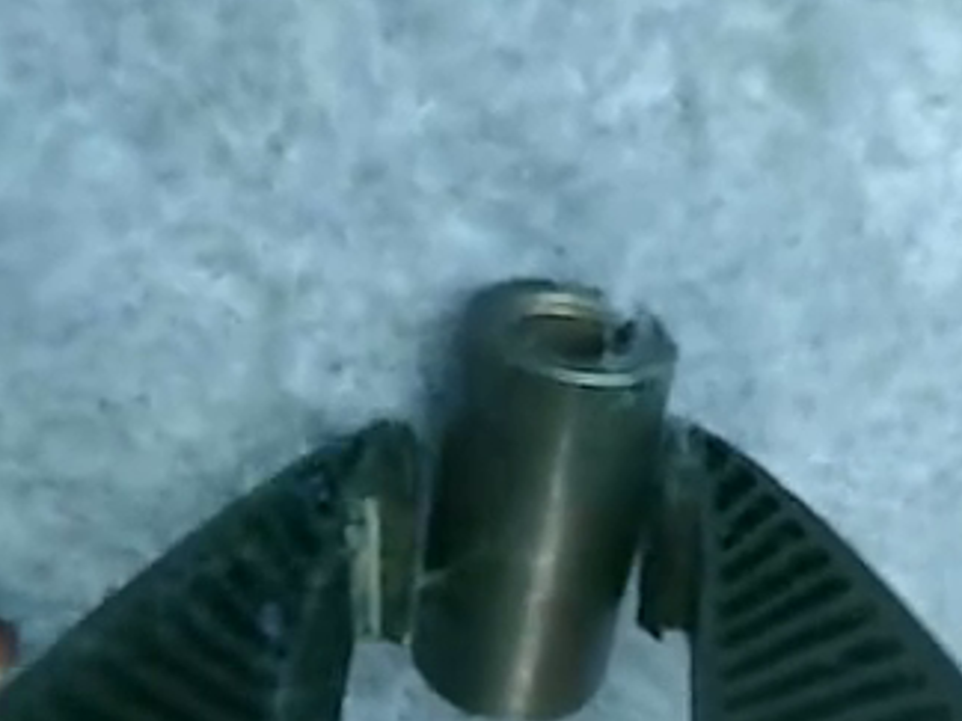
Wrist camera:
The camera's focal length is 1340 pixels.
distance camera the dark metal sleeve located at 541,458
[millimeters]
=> 105 millimeters
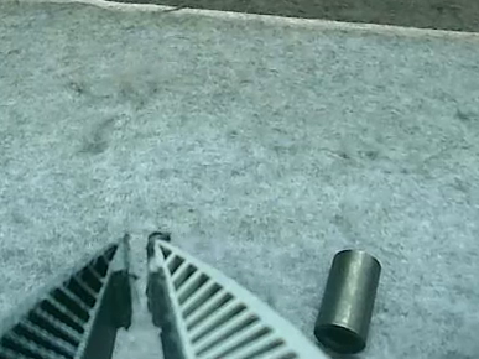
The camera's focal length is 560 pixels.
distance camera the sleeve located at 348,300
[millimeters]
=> 198 millimeters
